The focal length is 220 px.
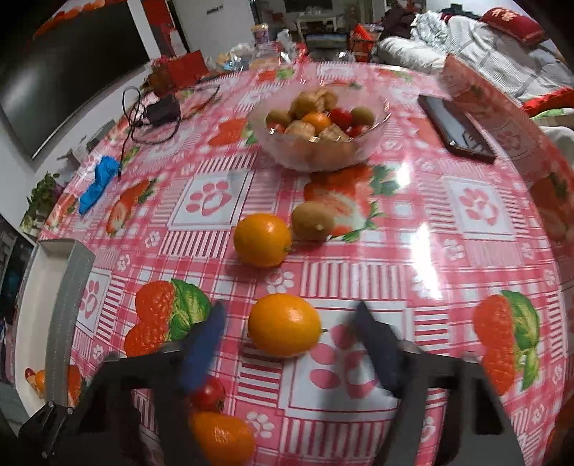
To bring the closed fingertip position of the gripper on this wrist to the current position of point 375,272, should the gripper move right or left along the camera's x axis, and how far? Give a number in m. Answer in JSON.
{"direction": "right", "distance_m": 0.053}

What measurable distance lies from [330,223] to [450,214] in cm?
10.5

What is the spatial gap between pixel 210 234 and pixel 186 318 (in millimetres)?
67

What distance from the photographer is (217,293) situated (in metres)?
0.14

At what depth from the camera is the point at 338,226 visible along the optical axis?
6.05 inches

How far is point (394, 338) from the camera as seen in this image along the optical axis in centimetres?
7.6

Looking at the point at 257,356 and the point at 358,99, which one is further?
the point at 358,99

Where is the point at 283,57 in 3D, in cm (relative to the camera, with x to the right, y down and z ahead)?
(-2.0, -68.4, 59.5)

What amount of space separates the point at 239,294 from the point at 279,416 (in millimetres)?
81

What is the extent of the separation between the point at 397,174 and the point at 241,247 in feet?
0.47

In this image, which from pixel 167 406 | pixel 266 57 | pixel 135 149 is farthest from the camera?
pixel 266 57

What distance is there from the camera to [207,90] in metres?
0.40

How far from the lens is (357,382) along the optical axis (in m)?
0.10

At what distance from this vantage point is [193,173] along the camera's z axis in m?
0.22

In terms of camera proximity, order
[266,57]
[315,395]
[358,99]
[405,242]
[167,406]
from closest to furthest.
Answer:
[167,406] → [315,395] → [405,242] → [358,99] → [266,57]

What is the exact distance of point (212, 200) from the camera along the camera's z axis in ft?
0.62

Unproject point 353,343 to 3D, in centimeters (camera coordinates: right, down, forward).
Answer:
(3.6, 5.6, 11.3)

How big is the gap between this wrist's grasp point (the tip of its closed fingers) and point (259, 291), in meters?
0.02

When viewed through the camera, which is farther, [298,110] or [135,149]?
[135,149]

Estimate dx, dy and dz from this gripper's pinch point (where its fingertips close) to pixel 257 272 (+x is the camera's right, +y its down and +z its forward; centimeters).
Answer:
(-2.2, -1.8, 1.6)

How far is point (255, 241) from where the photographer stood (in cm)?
12.6

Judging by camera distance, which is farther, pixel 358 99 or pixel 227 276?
pixel 358 99

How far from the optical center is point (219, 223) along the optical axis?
0.567 feet

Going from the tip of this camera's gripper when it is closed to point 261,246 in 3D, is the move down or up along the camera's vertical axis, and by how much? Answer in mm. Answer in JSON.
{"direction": "up", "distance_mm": 36}

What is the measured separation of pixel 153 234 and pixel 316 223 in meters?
0.15

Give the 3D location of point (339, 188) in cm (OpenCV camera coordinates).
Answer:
(4.0, -4.5, 17.2)

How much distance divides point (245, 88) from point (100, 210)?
0.34 meters
